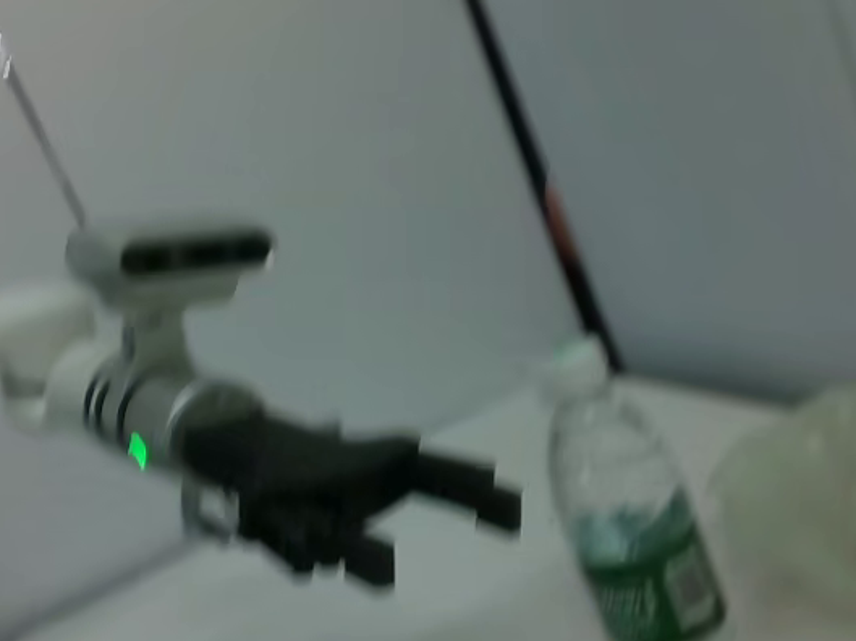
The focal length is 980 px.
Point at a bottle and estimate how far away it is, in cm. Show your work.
Pixel: (622, 497)
Endpoints: (572, 544), (688, 498)
Size in pixels = √((688 - 572)² + (544 - 498)²) = 125 px
Real size ≈ 5.5 cm
Distance from the camera = focal length × real size / size in pixels = 980 × 5.5 / 125 = 43.1 cm
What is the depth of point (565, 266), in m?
0.973
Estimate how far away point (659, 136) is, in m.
0.749
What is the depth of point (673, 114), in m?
0.721
